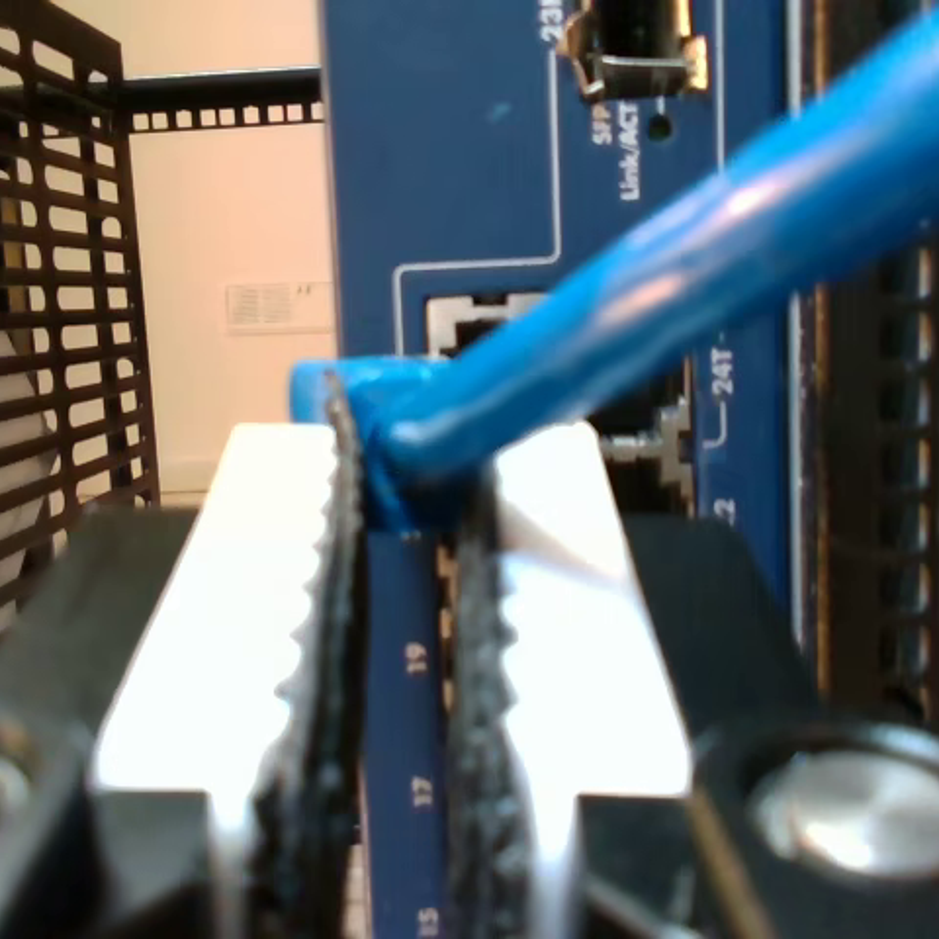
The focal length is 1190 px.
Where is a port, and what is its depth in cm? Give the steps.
Position in the image: (628, 47)
Endpoints: (562, 50), (707, 50)
Span in pixels = 707 − 562 = 145 px
Real span ≈ 1.4 cm
Distance = focal length × real span / span in pixels = 1190 × 1.4 / 145 = 11.5 cm
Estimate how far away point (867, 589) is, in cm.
11.3
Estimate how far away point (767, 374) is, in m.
0.118
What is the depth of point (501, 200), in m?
0.118
